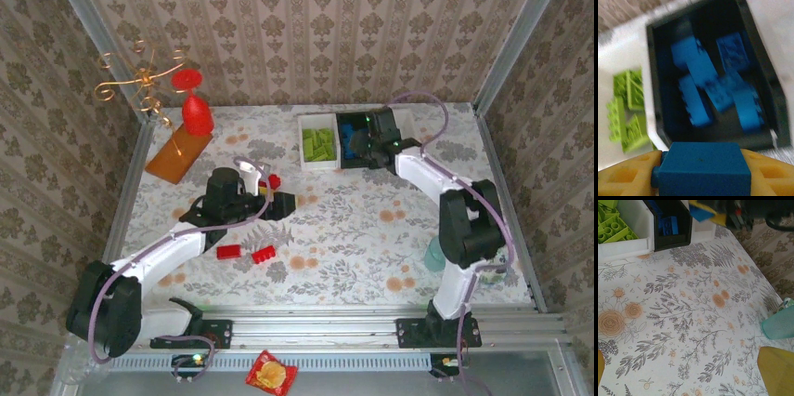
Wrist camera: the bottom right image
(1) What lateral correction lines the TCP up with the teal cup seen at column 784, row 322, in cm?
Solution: Maybe 25.9 cm to the right.
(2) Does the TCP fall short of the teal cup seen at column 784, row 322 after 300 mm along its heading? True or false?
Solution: False.
